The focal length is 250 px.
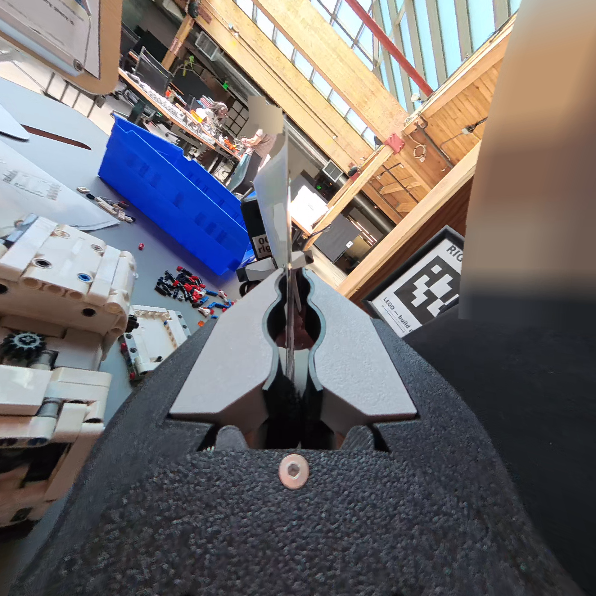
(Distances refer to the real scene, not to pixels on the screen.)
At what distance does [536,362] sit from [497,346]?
1.36 inches

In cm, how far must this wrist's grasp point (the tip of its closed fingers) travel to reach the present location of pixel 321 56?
618.9

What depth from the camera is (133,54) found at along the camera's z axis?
13.314ft

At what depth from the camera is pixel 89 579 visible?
38 millimetres

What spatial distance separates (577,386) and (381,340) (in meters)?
0.19

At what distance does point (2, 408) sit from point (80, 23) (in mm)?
502

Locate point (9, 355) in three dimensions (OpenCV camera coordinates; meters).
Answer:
(-0.117, 0.023, 0.101)

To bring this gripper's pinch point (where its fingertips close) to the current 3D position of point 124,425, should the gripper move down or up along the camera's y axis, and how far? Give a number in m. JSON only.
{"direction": "down", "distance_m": 0.046}

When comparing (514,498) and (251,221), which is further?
(251,221)

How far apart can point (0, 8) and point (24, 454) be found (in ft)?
1.40

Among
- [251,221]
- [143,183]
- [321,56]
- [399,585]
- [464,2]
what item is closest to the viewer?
[399,585]

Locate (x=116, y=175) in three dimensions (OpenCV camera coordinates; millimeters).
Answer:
(-309, -208, 426)

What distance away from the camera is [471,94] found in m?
3.40

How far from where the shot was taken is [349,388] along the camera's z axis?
0.231ft

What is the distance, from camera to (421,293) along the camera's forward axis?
2.211ft

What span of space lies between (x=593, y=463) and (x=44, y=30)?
2.111ft

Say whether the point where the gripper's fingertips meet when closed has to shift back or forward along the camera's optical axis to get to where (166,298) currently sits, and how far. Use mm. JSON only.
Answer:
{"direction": "forward", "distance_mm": 167}

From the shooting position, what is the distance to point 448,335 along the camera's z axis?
0.29 meters

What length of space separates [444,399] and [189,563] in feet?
0.21

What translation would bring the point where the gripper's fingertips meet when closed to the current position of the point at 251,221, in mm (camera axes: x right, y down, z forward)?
(-60, -83, 167)

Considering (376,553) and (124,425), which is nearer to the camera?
(376,553)

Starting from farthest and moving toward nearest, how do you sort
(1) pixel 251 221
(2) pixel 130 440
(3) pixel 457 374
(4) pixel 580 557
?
(1) pixel 251 221 → (3) pixel 457 374 → (4) pixel 580 557 → (2) pixel 130 440

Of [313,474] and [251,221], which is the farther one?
[251,221]

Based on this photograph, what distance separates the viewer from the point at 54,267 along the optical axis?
121mm

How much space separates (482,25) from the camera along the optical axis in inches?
140.56

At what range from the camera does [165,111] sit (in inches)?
98.31

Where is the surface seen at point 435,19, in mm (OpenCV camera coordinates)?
(2322, -4694, 4208)
